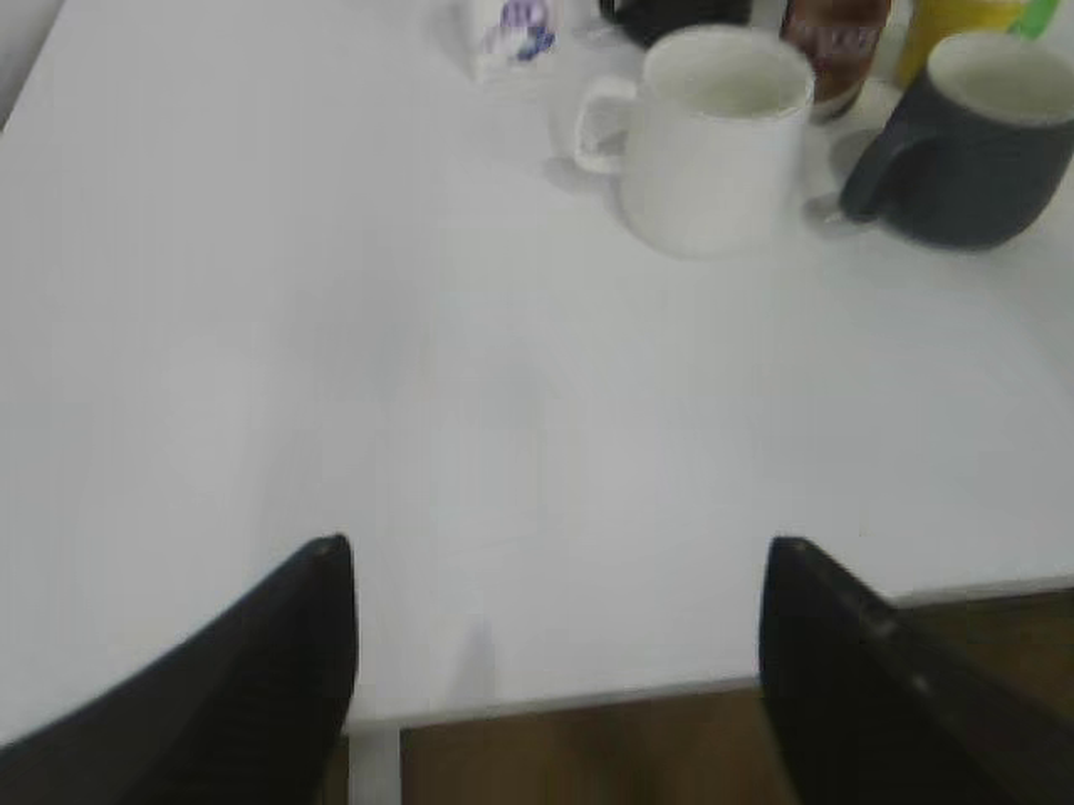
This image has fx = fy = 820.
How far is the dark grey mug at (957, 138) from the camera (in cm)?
41.2
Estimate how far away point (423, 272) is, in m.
0.429
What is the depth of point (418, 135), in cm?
50.2
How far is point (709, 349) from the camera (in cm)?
39.6
